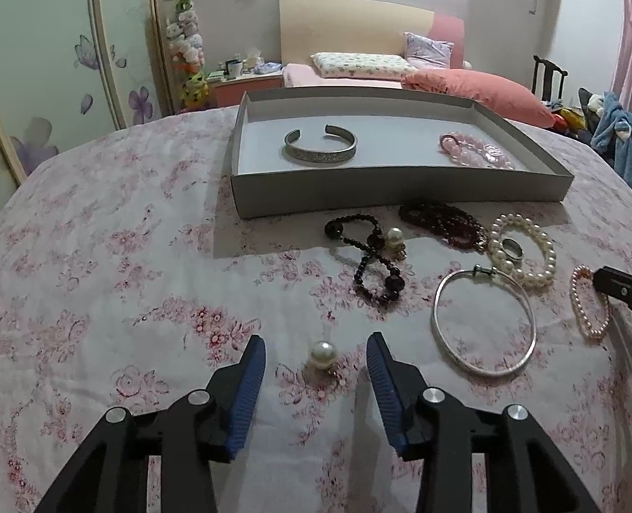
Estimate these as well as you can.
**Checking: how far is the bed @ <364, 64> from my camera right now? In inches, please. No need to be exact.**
It's about 60 in away.

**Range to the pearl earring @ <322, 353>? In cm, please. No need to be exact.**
Roughly 12 cm from the viewpoint.

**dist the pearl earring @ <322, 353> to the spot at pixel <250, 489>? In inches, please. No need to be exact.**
It's about 3 in.

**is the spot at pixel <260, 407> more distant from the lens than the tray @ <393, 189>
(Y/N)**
N.

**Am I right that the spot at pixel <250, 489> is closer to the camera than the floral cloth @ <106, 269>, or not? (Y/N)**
Y.

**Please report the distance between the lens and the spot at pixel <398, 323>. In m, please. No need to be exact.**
It's about 0.14 m away.

